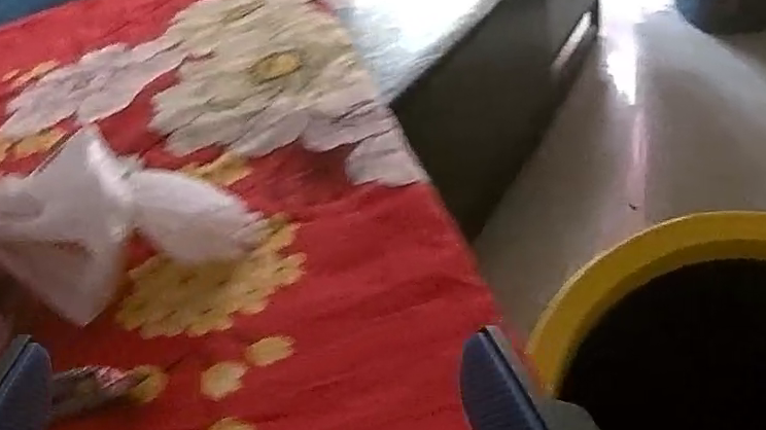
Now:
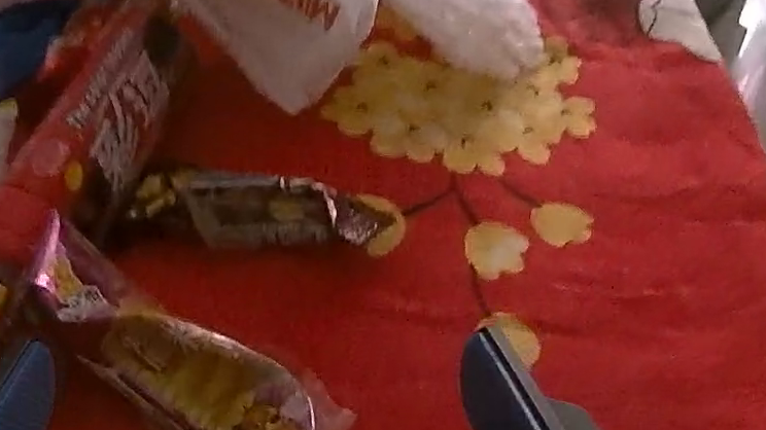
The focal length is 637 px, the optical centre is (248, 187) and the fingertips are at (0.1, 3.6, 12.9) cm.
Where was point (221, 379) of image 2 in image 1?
out of view
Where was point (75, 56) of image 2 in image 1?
out of view
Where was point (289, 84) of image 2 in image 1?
[80, 307]
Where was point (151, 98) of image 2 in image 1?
out of view
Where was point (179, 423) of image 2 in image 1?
out of view
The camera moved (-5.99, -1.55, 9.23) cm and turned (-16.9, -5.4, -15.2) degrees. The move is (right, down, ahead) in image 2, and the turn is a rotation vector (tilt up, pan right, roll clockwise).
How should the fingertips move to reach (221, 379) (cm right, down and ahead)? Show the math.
In image 1: out of view, so can't triangulate
Estimated depth ≈ 13.6 cm
Right of the camera = (x - centre x) × depth / focal length = (221 - 248) × 13.6 / 637 = -0.6 cm
Down from the camera = (y - centre y) × depth / focal length = (379 - 187) × 13.6 / 637 = 4.1 cm
Offset = (right, down, depth) - fingertips = (-0.6, 4.1, 13.6) - (0.1, 3.6, 12.9) = (-0.7, 0.5, 0.7) cm
Between the fingers? maybe
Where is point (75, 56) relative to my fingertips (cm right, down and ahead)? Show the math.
In image 1: out of view, so can't triangulate
Estimated depth ≈ 19.6 cm
Right of the camera ≈ -5.5 cm
Down from the camera ≈ -4.2 cm
Offset = (right, down, depth) - fingertips = (-5.5, -4.2, 19.6) - (0.1, 3.6, 12.9) = (-5.6, -7.8, 6.7) cm
Between the fingers? no
